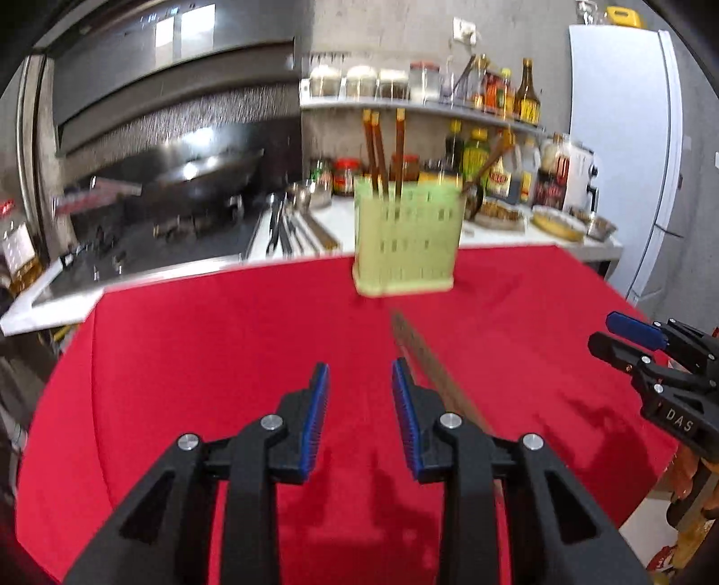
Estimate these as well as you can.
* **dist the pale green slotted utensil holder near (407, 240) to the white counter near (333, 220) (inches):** 12.8
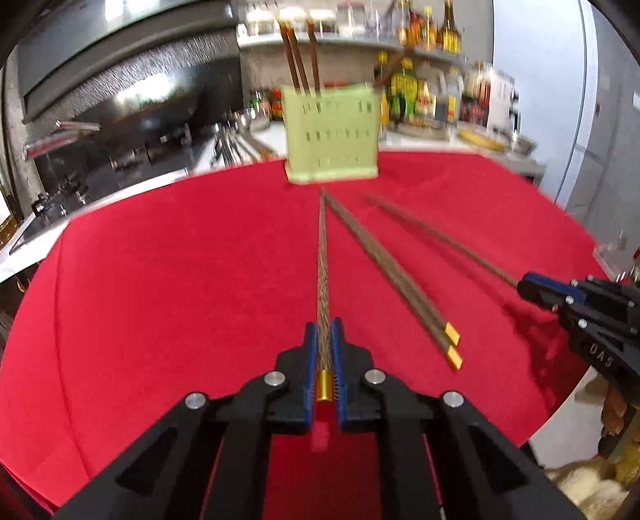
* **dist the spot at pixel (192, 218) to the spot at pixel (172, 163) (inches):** 11.1
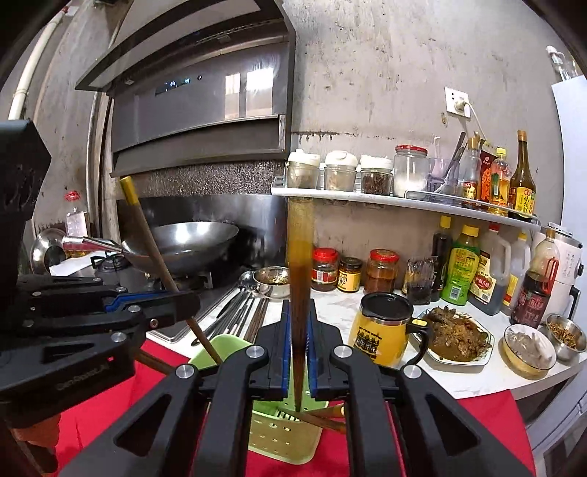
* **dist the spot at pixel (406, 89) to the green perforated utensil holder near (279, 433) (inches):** 31.4
